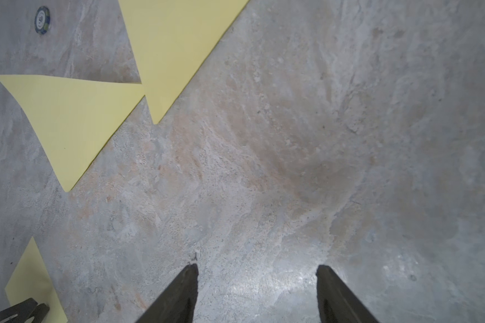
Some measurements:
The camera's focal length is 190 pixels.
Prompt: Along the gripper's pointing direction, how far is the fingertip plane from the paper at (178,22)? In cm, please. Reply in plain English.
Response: To be level with the paper at (178,22), the gripper must still advance 14.2 centimeters.

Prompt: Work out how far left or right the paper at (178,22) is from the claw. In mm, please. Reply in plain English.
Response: To be in line with the paper at (178,22), the fingertips should slide 72 millimeters to the left.

